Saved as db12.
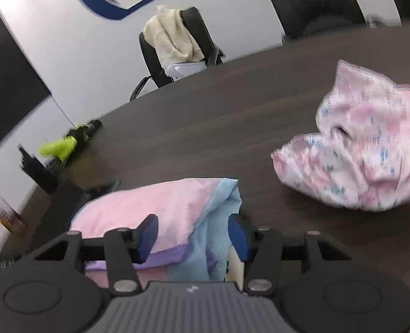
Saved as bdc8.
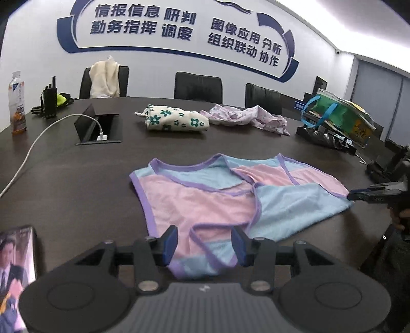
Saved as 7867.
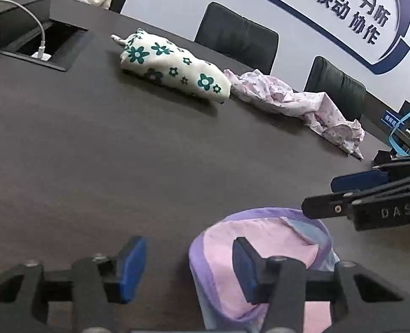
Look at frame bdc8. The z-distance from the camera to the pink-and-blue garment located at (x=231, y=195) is 302 millimetres.
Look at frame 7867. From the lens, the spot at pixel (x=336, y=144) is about 747 millimetres away.
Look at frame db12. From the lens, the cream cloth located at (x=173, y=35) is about 1244 millimetres away.
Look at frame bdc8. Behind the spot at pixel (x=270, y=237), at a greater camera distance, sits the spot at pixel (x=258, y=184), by 89 millimetres.
